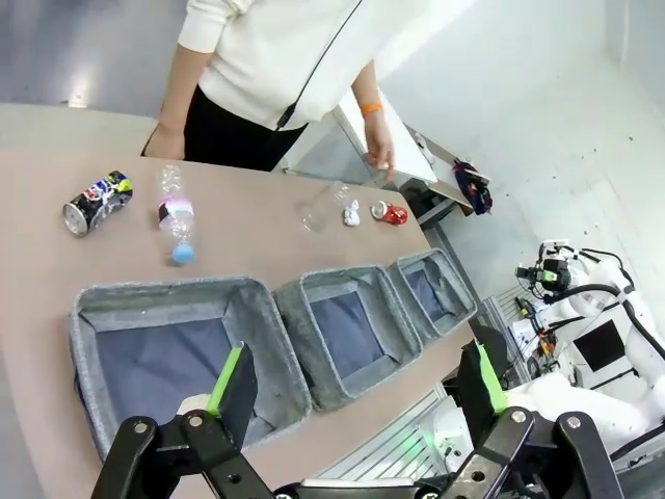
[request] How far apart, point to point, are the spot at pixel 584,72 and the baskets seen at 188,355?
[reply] 3.96 m
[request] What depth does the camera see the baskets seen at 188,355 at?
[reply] 0.49 m
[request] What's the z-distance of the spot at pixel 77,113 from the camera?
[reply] 1.50 m
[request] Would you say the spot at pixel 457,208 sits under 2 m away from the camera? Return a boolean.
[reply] false
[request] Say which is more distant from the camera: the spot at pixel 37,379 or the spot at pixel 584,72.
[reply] the spot at pixel 584,72
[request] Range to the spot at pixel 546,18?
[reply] 2.17 m
